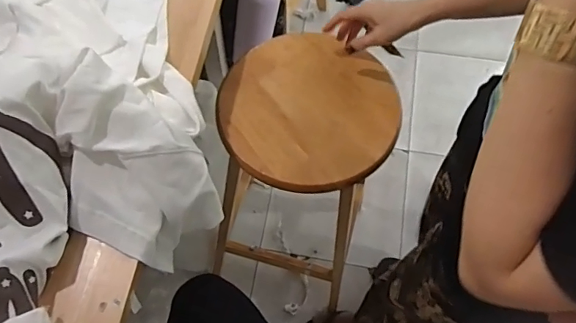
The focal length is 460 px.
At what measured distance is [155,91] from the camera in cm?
59.3

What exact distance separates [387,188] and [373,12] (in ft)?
2.582

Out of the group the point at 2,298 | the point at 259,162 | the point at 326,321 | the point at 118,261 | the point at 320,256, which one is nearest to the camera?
the point at 2,298

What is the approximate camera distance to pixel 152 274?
109.7 centimetres

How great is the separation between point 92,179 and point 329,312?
33.89 inches

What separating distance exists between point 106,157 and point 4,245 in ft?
0.489

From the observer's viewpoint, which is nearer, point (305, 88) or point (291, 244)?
point (305, 88)

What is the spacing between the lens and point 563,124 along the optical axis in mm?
281

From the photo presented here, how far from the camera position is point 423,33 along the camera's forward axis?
164.6 centimetres

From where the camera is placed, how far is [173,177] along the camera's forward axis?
1.790ft

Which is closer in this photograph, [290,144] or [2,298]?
[2,298]

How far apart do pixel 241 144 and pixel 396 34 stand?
0.268 metres

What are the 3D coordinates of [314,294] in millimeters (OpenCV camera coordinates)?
(72, 378, 1287)

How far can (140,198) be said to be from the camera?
0.540 meters

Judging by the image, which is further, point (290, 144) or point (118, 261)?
point (290, 144)

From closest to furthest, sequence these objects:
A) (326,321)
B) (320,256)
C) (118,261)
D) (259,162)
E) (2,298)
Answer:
(2,298) < (118,261) < (259,162) < (326,321) < (320,256)

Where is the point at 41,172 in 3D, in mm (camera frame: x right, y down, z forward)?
(-276, 13, 495)

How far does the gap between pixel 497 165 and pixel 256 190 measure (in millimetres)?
1120

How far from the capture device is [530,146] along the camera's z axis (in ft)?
0.940

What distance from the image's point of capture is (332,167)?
0.691m

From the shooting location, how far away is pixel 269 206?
1381 millimetres

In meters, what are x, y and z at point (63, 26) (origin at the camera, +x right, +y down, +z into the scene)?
(-0.312, -0.185, 0.634)

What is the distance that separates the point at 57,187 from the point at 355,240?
1.043 meters
